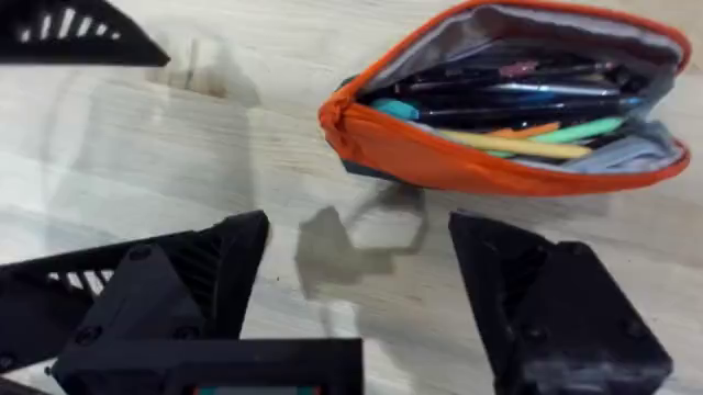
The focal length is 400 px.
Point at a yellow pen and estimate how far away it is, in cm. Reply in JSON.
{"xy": [562, 151], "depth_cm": 26.7}
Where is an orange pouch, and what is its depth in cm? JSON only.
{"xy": [387, 148], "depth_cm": 24.7}
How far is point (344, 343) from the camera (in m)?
0.10
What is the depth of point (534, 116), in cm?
27.4
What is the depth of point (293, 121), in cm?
33.3
